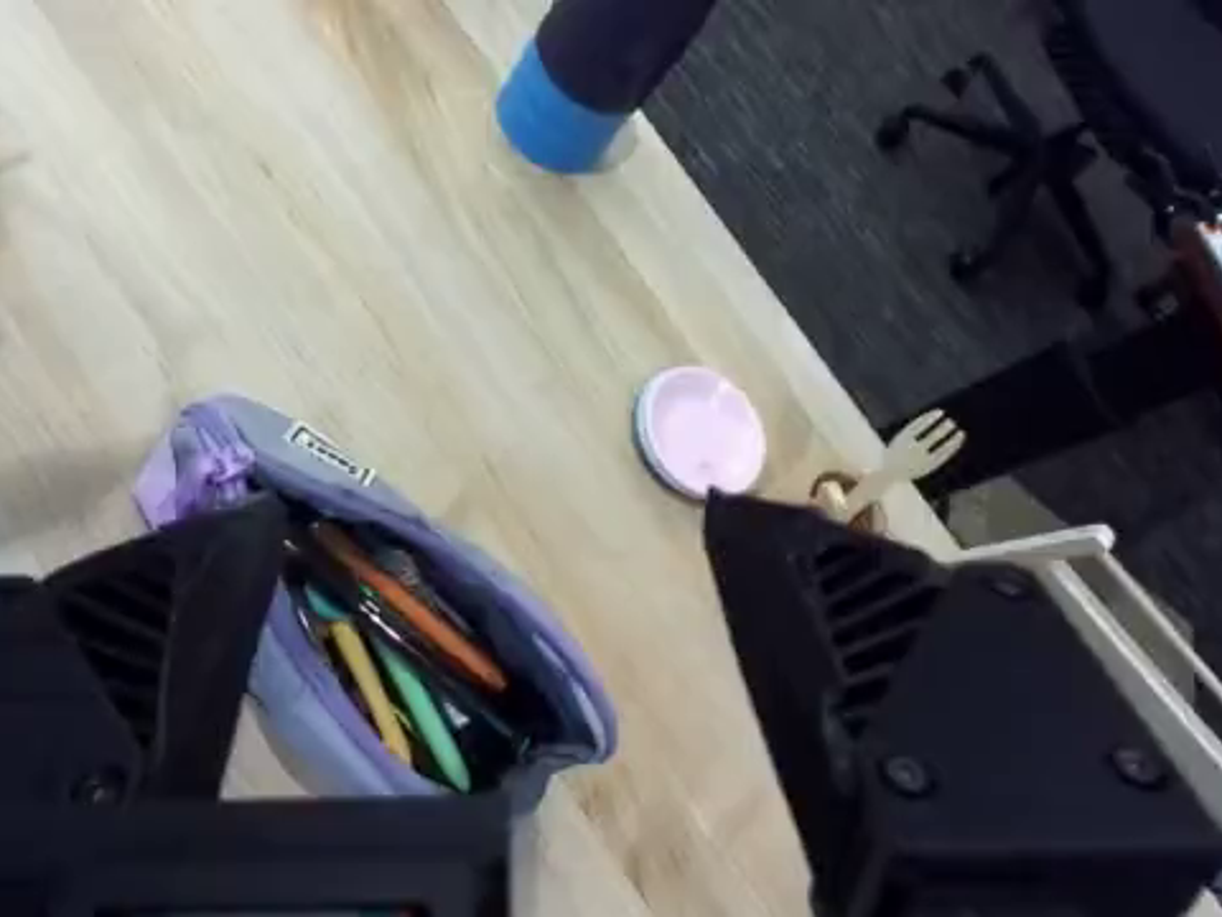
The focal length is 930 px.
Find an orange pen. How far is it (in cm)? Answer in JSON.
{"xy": [439, 632], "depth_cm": 40.0}
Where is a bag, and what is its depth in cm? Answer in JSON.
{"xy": [235, 447], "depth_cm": 33.5}
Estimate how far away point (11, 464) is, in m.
0.391
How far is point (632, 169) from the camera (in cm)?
59.7
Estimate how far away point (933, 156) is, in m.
2.257
